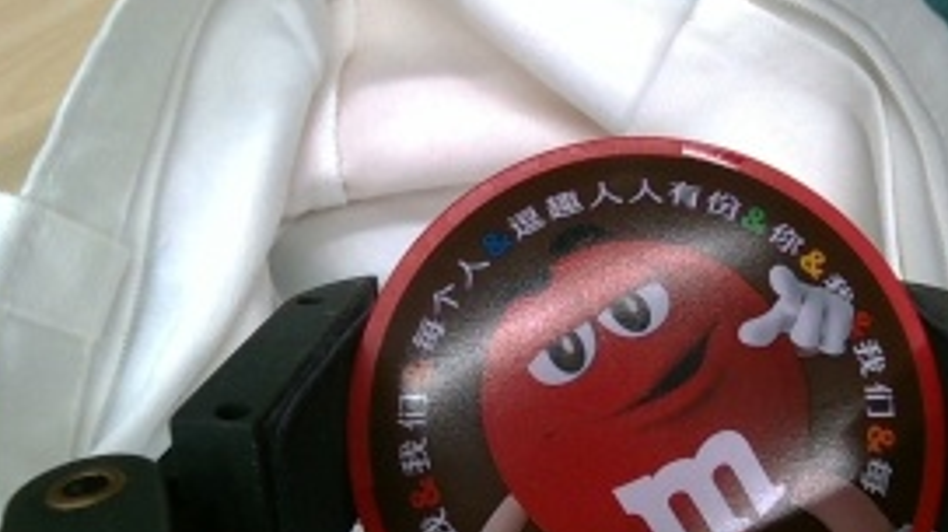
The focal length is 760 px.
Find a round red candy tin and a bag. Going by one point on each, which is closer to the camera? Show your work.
Round red candy tin: pixel (648, 414), depth ≈ 7.0 cm
Bag: pixel (299, 103), depth ≈ 21.4 cm
Depths: 7.0 < 21.4
Closer: round red candy tin
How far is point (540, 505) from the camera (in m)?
0.07
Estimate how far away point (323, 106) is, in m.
0.23
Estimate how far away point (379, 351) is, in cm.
7.4
